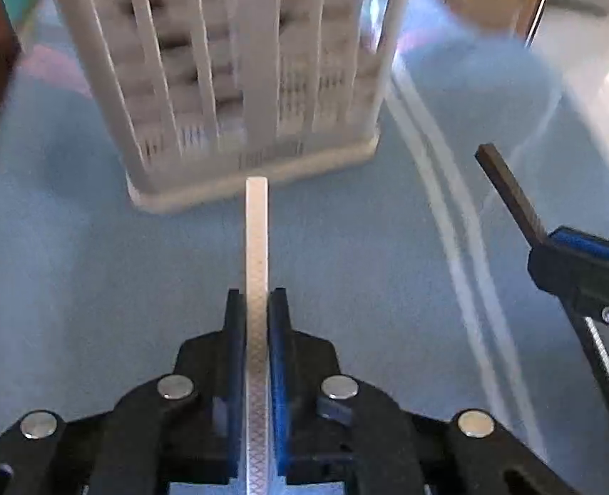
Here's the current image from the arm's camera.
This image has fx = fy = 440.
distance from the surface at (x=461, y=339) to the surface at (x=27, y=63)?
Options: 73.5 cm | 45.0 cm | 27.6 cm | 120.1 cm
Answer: 27.6 cm
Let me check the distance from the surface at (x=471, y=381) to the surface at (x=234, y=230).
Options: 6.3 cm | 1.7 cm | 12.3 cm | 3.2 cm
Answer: 12.3 cm
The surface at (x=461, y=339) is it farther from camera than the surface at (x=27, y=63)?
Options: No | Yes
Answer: No
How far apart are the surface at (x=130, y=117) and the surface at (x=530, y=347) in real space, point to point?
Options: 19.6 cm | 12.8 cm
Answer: 19.6 cm
